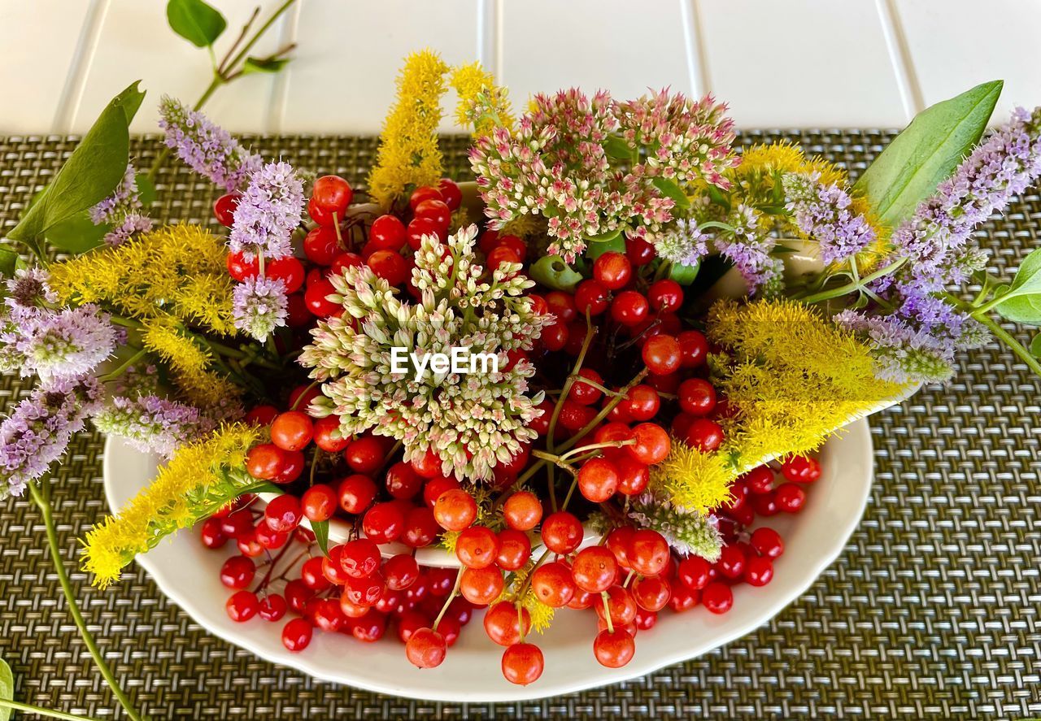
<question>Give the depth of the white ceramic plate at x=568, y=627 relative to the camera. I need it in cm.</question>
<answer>approx. 40.2 centimeters</answer>
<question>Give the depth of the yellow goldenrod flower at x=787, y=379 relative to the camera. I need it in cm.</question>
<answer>approx. 33.3 centimeters</answer>
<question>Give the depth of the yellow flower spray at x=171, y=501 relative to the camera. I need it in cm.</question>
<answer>approx. 31.8 centimeters</answer>
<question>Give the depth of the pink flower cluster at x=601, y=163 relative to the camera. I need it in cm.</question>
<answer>approx. 31.7 centimeters</answer>
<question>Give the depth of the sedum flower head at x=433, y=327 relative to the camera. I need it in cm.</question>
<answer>approx. 29.4 centimeters</answer>
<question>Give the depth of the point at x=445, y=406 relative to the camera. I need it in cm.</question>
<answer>approx. 29.2 centimeters</answer>
